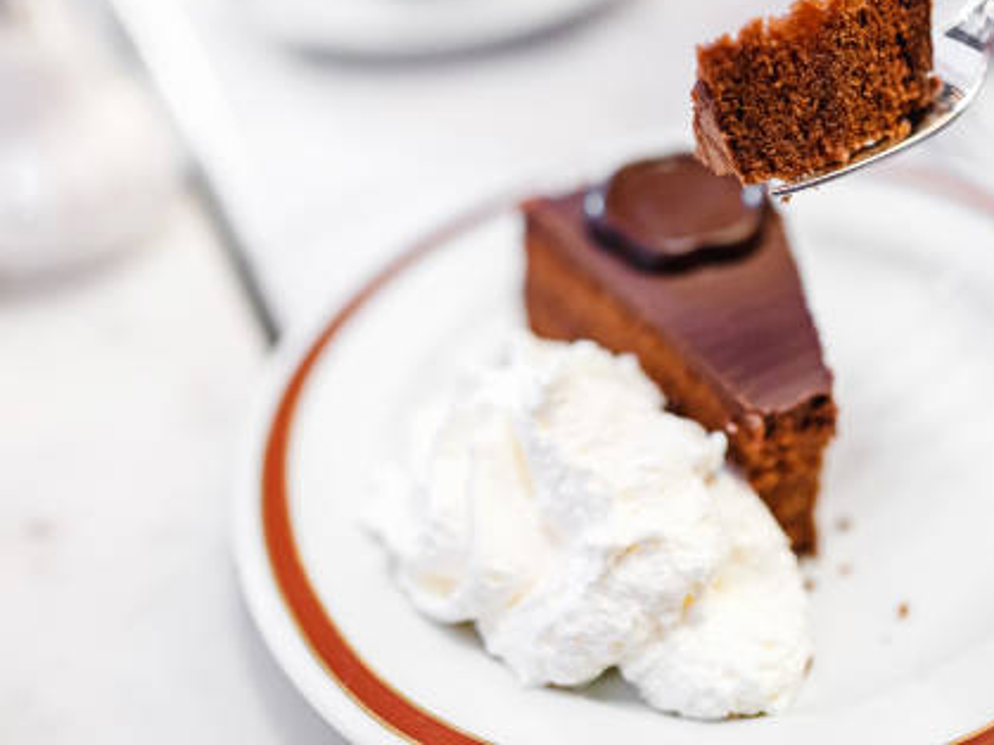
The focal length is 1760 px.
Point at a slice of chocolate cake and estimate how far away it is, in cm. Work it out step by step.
Pixel: (696, 311)
Edge pixels: (587, 193), (814, 544)
Size in pixels = √((814 - 587)² + (544 - 193)²) = 418 px
True size ≈ 9.3 cm
Distance = focal length · true size / size in pixels = 1760 · 9.3 / 418 = 39.2 cm
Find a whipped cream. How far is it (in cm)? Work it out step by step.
Pixel: (596, 535)
Edge pixels: (416, 421), (805, 672)
Size in pixels = √((805 - 416)² + (672 - 421)²) = 463 px
True size ≈ 9.3 cm
Distance = focal length · true size / size in pixels = 1760 · 9.3 / 463 = 35.4 cm
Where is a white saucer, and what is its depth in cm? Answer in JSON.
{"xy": [499, 5], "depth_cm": 54.4}
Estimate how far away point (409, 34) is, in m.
0.53
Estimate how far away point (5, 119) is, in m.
0.45
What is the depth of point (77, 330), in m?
0.45
